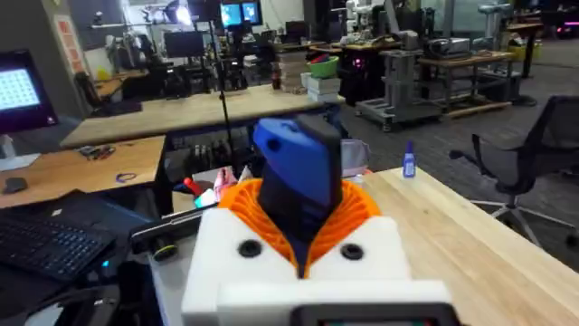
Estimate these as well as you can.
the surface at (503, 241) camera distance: 2.3 feet
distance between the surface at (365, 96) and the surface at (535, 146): 10.1 feet
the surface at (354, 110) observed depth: 15.0 feet
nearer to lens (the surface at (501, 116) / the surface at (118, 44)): the surface at (501, 116)
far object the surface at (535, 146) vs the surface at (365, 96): the surface at (365, 96)
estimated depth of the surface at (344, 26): 16.2 feet
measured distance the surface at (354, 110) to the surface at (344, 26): 4.4 feet
